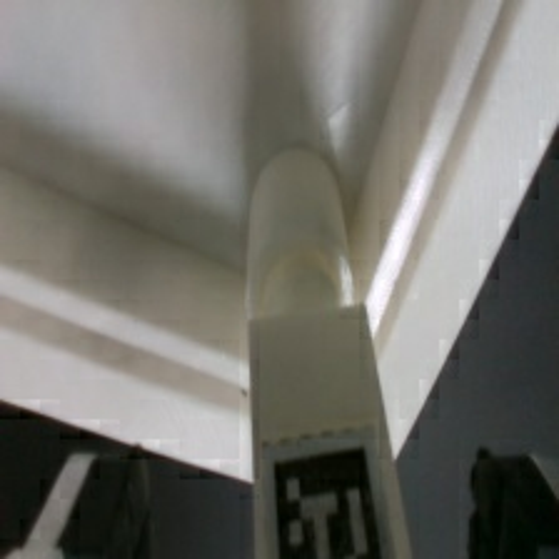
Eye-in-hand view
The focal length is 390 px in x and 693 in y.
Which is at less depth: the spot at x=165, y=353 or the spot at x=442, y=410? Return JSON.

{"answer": "spot at x=165, y=353"}

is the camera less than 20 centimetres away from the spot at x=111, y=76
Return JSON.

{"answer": true}

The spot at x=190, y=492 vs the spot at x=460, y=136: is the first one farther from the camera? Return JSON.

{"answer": true}

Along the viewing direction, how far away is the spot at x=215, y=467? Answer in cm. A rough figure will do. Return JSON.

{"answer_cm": 15}

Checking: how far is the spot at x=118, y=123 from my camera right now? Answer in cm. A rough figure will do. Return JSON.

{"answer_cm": 12}

